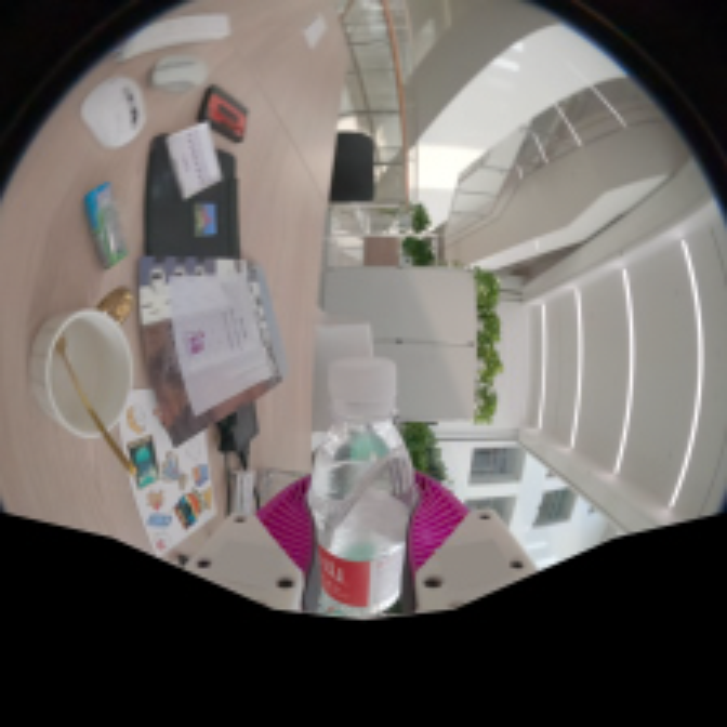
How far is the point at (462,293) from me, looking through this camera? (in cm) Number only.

252.4

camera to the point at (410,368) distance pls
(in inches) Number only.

103.6

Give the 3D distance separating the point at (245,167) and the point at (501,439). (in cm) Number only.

835.2

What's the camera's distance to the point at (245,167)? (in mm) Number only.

361

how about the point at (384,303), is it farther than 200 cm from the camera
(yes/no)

Yes.

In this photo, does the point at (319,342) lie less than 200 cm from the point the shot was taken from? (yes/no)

Yes.

